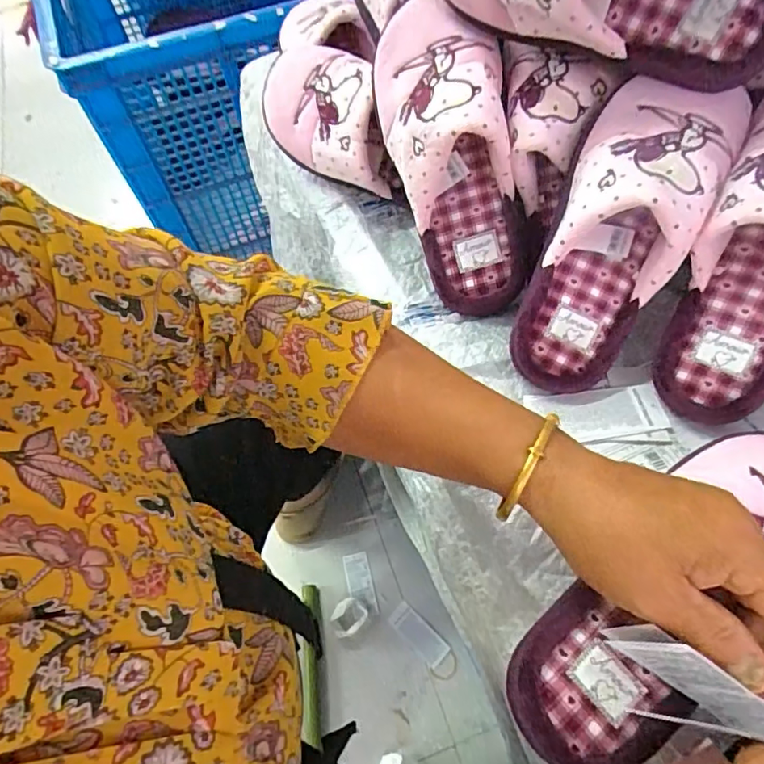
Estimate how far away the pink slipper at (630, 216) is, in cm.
37.5
